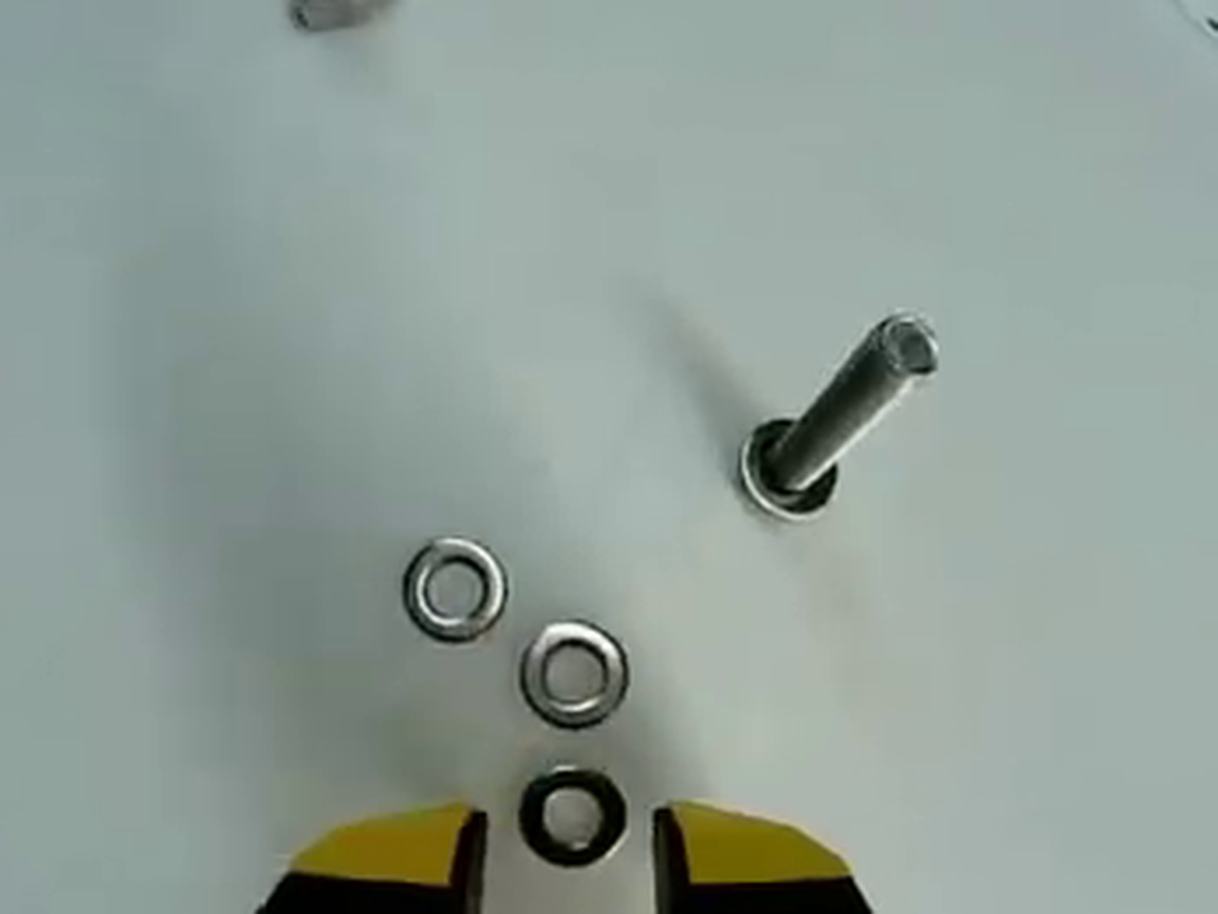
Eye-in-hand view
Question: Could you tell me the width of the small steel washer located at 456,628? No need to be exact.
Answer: ~2 cm

